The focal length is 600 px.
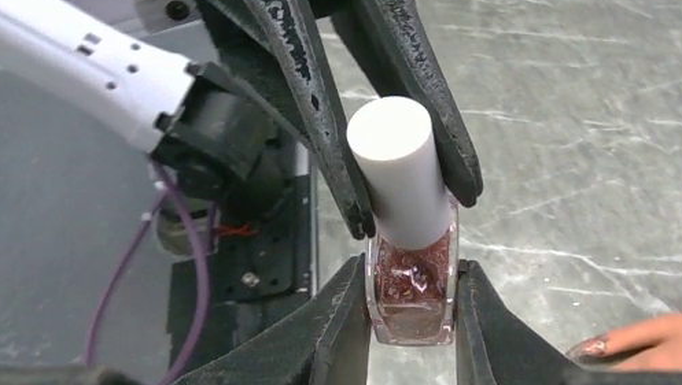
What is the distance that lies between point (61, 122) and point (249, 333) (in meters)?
0.365

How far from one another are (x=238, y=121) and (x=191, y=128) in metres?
0.034

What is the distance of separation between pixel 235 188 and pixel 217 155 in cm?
4.8

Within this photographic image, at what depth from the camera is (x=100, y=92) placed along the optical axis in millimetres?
424

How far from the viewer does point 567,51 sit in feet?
1.812

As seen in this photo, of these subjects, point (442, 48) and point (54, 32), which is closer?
point (54, 32)

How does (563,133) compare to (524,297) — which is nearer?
(524,297)

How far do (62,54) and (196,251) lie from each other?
7.58 inches

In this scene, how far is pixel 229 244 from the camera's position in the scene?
1.772 feet

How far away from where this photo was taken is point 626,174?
18.54 inches

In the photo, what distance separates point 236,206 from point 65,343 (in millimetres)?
200

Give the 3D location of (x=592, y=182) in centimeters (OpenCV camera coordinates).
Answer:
(21.2, -0.8, 47.7)

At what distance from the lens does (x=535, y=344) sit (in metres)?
0.088

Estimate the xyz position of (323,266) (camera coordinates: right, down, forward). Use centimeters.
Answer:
(-1.4, 6.3, 51.7)

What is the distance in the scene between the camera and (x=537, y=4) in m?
0.594

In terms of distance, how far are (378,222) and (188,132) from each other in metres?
0.335

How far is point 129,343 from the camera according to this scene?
53.7 centimetres

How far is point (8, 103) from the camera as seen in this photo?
75.4cm

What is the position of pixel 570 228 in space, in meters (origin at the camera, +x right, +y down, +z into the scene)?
(0.186, 0.029, 0.463)

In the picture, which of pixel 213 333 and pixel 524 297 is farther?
pixel 213 333

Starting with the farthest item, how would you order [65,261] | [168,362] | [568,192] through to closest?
1. [65,261]
2. [168,362]
3. [568,192]

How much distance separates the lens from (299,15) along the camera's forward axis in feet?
0.370

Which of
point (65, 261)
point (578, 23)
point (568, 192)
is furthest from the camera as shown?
point (65, 261)
